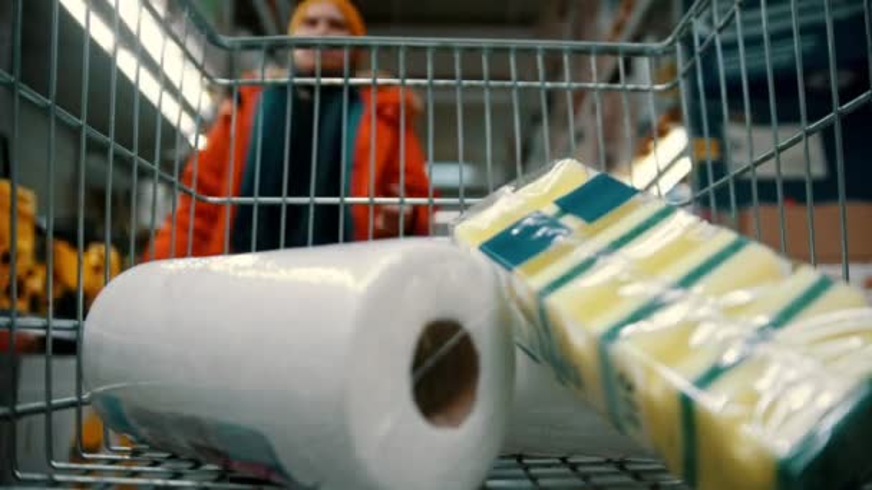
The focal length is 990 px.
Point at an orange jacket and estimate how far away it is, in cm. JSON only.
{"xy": [220, 172], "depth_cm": 222.3}
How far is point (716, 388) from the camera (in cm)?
105.6
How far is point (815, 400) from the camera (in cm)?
103.5
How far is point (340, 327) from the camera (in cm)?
109.4
